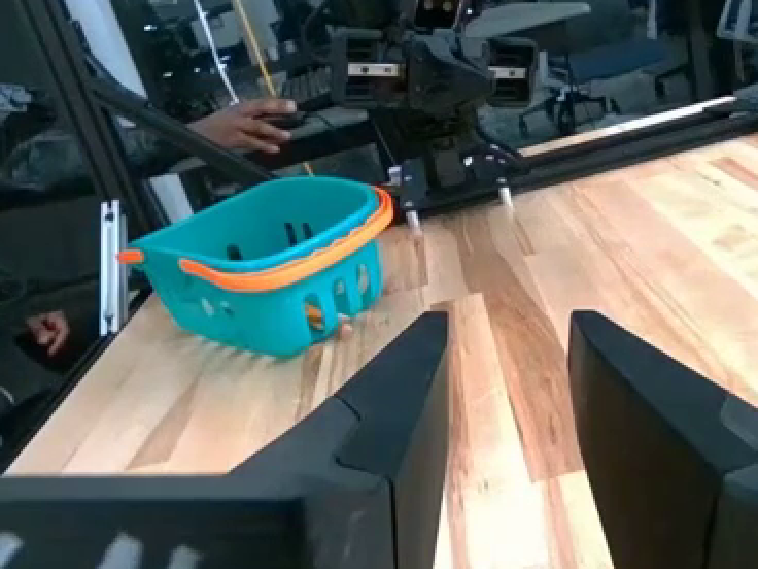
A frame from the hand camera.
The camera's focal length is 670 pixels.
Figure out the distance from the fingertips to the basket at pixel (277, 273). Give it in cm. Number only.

37.4

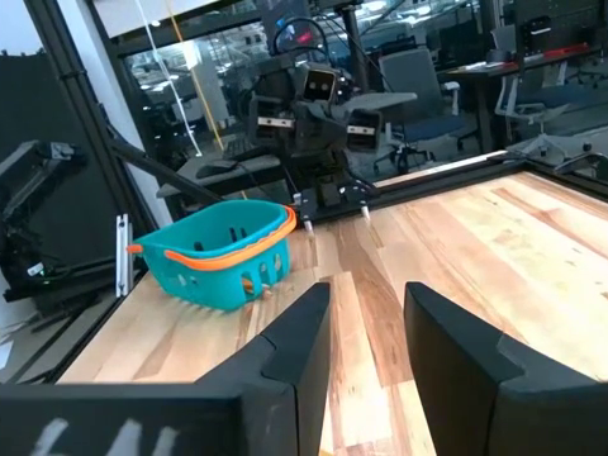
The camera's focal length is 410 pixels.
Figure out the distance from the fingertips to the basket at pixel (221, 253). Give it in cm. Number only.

37.9

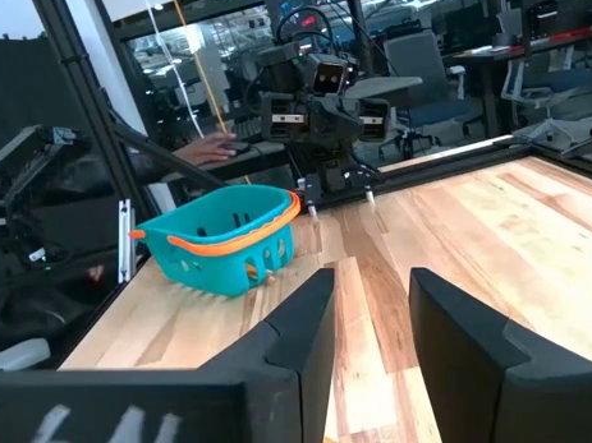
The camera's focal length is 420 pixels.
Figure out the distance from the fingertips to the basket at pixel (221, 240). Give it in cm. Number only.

38.1

